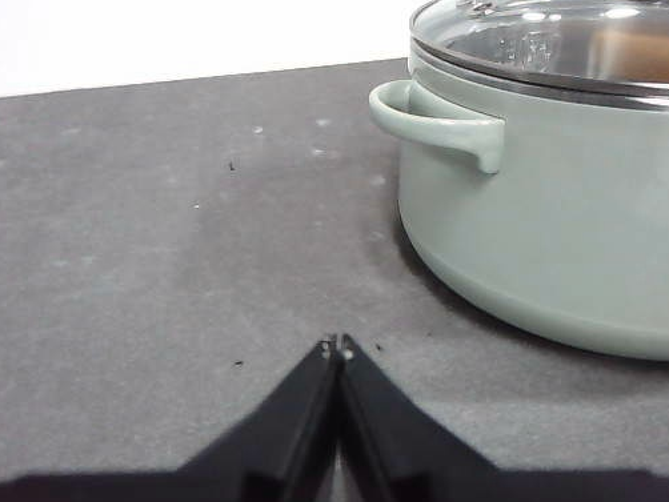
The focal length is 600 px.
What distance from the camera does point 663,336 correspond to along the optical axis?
0.258 m

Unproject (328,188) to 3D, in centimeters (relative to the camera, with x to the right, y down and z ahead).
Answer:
(-0.5, -4.8, 46.5)

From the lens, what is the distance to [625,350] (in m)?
0.272

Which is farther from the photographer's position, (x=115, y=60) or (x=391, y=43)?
(x=391, y=43)

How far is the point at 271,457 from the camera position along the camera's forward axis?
0.082 meters

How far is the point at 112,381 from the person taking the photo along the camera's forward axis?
30.2cm

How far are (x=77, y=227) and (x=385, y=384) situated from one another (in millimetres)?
381

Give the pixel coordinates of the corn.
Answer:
[660, 52]

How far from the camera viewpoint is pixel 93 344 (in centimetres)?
32.6

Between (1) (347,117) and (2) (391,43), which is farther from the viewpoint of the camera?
(2) (391,43)

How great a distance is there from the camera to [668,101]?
214 mm

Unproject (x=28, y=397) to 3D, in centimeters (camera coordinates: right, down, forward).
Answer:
(-14.7, 7.0, 29.5)

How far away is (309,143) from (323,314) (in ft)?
0.804

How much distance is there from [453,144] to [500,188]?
0.030 m

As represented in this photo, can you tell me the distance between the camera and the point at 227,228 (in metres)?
0.421

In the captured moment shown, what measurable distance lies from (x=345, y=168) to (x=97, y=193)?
197 millimetres

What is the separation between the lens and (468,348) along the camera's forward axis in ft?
1.009

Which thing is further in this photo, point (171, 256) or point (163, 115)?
point (163, 115)
